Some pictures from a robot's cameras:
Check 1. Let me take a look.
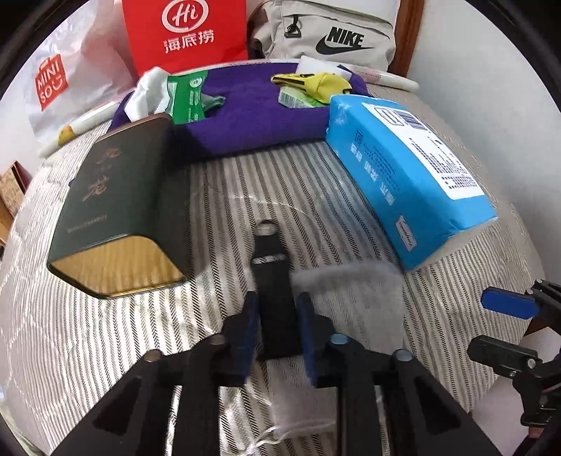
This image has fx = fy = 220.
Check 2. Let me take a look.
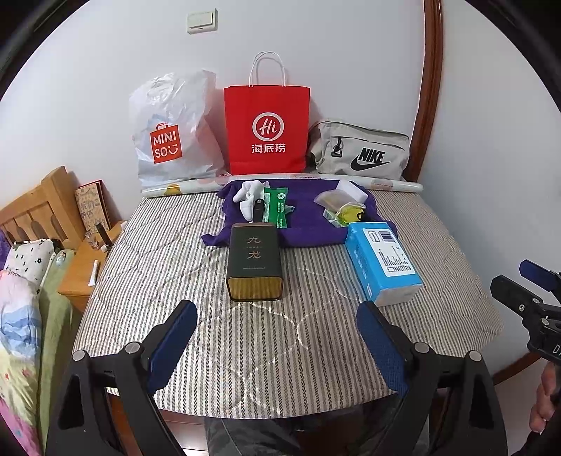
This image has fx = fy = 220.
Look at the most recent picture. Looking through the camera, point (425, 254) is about seventeen inches away.
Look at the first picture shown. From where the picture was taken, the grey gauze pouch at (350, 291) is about five inches away.
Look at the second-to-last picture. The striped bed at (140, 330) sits four inches from the camera.
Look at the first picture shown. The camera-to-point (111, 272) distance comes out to four inches.
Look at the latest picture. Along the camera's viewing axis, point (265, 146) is twenty-two inches out.
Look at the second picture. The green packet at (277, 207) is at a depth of eighteen inches.
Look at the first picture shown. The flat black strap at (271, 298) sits five inches from the camera.
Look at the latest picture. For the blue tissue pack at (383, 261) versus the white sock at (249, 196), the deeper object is the white sock.
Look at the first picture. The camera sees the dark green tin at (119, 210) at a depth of three inches.
